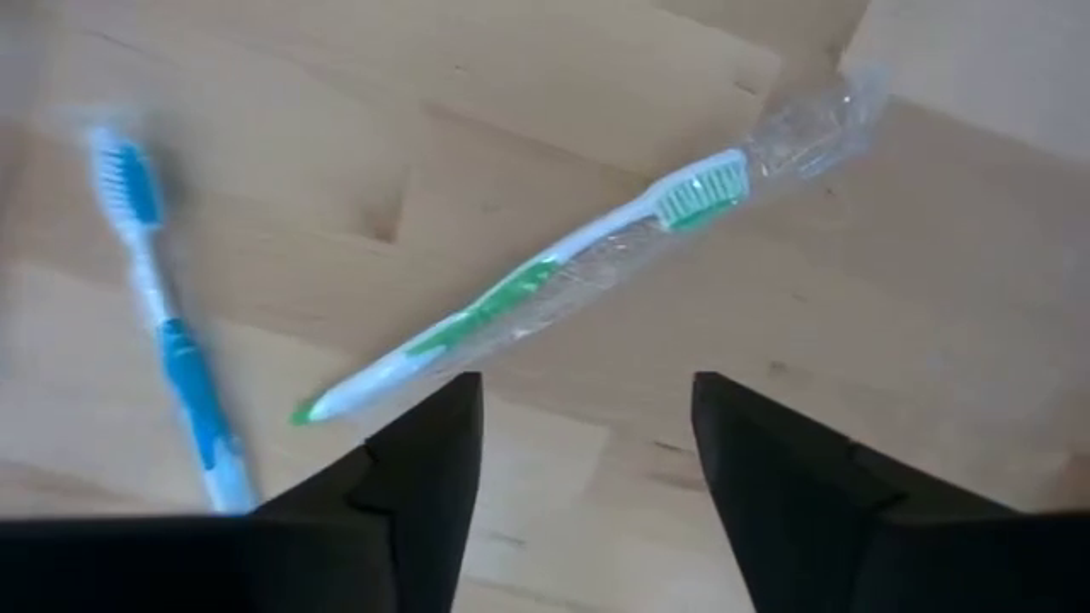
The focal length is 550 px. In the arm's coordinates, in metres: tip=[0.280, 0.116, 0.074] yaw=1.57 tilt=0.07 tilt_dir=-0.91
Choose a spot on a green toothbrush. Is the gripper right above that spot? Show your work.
Green toothbrush: pixel (545, 290)
Spot straight below the gripper: (587, 260)
Error right in the image ~ -0.014 m
Error up in the image ~ -0.010 m
Image right, in the arm's axes = (cos(yaw), sin(yaw)) = (cos(1.57), sin(1.57)) = (0.001, 1.000)
Image up, in the arm's axes = (-sin(yaw), cos(yaw)) = (-1.000, 0.001)
Move = error right * image right + error up * image up = -0.014 * (0.001, 1.000) + (-0.010) * (-1.000, 0.001) = (0.010, -0.014) m
Target = tip + move = (0.280, 0.116) + (0.010, -0.014) = (0.290, 0.102) m
Distance to move = sqrt(0.010**2 + (-0.014)**2) = 0.017 m
Lined up (within 0.02 m)? 0.017 < 0.02, so yes
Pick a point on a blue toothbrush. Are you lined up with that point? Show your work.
Blue toothbrush: pixel (172, 324)
Spot straight below the gripper: (587, 260)
Error right in the image ~ -0.145 m
Error up in the image ~ -0.023 m
Image right, in the arm's axes = (cos(yaw), sin(yaw)) = (cos(1.57), sin(1.57)) = (0.001, 1.000)
Image up, in the arm's axes = (-sin(yaw), cos(yaw)) = (-1.000, 0.001)
Move = error right * image right + error up * image up = -0.145 * (0.001, 1.000) + (-0.023) * (-1.000, 0.001) = (0.023, -0.145) m
Target = tip + move = (0.280, 0.116) + (0.023, -0.145) = (0.303, -0.029) m
Distance to move = sqrt(0.023**2 + (-0.145)**2) = 0.147 m
Lined up (within 0.02 m)? 0.147 >= 0.02, so no
